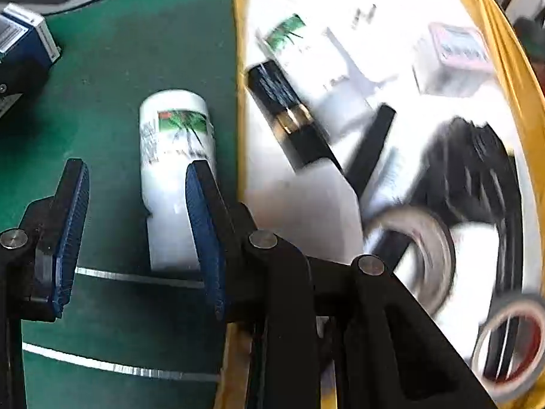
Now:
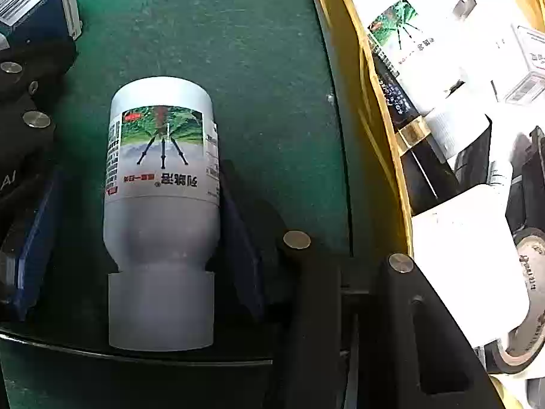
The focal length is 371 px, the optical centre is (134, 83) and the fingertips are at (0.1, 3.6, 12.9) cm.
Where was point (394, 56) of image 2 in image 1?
[282, 60]
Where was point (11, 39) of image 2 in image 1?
[2, 61]
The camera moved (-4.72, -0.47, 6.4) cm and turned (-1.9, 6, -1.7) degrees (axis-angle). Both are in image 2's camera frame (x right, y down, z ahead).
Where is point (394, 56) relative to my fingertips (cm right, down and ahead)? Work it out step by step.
Match in image 1: (282, 60)
Lens distortion: too large to triangulate
Depth by eye ~ 12.2 cm
Right of the camera ~ 10.5 cm
Down from the camera ~ -1.1 cm
From the fingertips = (right, down, depth) - fingertips = (10.5, -1.1, 12.2) - (0.1, 3.6, 12.9) = (10.4, -4.7, -0.7) cm
If I closed now, would that point be between the fingertips? no
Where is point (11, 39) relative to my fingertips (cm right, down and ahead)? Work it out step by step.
Match in image 1: (2, 61)
Lens distortion: small
With the camera's turn undone = (2, 61) rotated by (1.9, -6, 1.7) degrees = (-43, 43)
Disparity in x = -43 - 11 = -54 px
Pixels from centre = -43 - 134 = -177 px
Depth = (focal length * move right - pixels from centre * move ahead) / disparity = (371 * (-4.72) - (-177) * 6.4) / (-54) = (-1751.12 - (-1132.8)) / (-54) = -618.32 / (-54) = 11.5 cm
Right of the camera ~ -4.0 cm
Down from the camera ~ -1.4 cm
From the fingertips = (right, down, depth) - fingertips = (-4.0, -1.4, 11.5) - (0.1, 3.6, 12.9) = (-4.1, -5.0, -1.4) cm
If I closed now, would that point be between the fingertips? no
